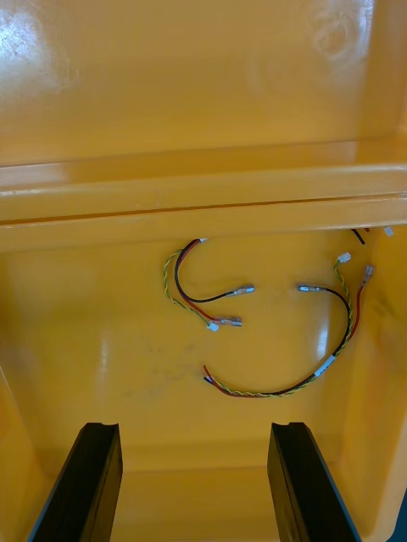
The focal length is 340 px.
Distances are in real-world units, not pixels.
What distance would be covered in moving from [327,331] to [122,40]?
0.25m

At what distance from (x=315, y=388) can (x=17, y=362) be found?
259 mm

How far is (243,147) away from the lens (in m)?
0.21

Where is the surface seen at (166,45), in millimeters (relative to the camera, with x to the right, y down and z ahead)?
(-17, -127, 186)

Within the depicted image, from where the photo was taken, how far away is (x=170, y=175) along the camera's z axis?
159mm

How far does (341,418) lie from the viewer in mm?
313

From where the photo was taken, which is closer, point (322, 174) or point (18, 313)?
point (322, 174)

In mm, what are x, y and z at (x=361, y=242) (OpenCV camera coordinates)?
(118, -20, 238)

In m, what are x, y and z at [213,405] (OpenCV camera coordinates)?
(0.015, 0.122, 0.303)

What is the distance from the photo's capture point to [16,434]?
30.4cm

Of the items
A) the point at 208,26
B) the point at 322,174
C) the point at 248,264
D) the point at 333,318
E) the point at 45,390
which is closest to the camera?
the point at 322,174

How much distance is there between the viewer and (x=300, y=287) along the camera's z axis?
0.25 m

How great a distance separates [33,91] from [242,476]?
0.37 m

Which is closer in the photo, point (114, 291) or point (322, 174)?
point (322, 174)

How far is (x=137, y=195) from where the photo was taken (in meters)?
0.16

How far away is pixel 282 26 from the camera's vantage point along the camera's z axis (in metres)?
0.18

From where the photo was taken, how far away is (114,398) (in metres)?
0.30

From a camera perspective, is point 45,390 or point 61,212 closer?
point 61,212

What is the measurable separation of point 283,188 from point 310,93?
83 mm

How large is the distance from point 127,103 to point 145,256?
99mm

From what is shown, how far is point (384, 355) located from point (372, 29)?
208 mm

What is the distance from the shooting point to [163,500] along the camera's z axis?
12.73 inches

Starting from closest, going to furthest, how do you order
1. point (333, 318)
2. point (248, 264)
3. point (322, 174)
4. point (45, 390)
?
point (322, 174) → point (248, 264) → point (333, 318) → point (45, 390)
